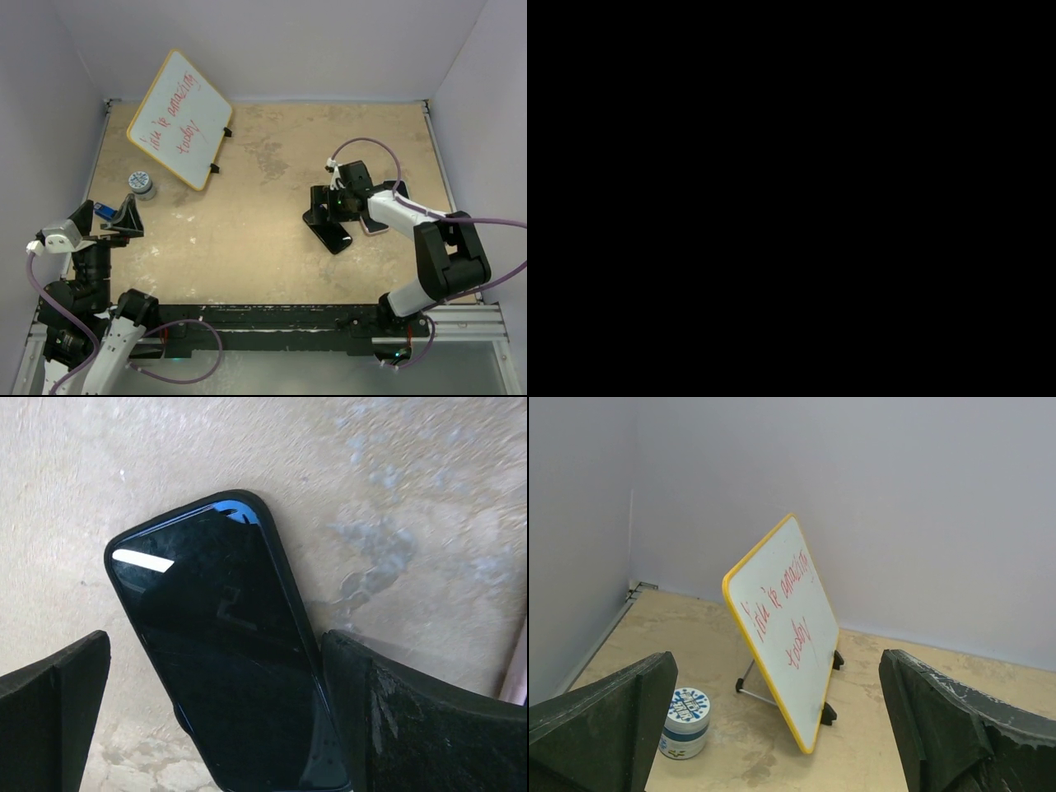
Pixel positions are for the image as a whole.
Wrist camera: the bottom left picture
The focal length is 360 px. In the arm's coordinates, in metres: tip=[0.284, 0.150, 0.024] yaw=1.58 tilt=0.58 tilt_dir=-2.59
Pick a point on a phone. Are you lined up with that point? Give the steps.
Phone: at (227, 644)
Going straight down, the gripper lands at: (216, 634)
Error right in the image ≈ 0.004 m
Error up in the image ≈ -0.005 m
Image right, in the arm's axes = (cos(yaw), sin(yaw)) = (cos(1.58), sin(1.58)) = (-0.009, 1.000)
Image up, in the arm's axes = (-sin(yaw), cos(yaw)) = (-1.000, -0.009)
Move = error right × image right + error up × image up = 0.004 × (-0.009, 1.000) + (-0.005) × (-1.000, -0.009) = (0.005, 0.004) m
New position = tip + move = (0.284, 0.150) + (0.005, 0.004) = (0.289, 0.154) m
Length of the move = √(0.005² + 0.004²) = 0.006 m
Lined up (within 0.02 m)? 0.006 < 0.02, so yes
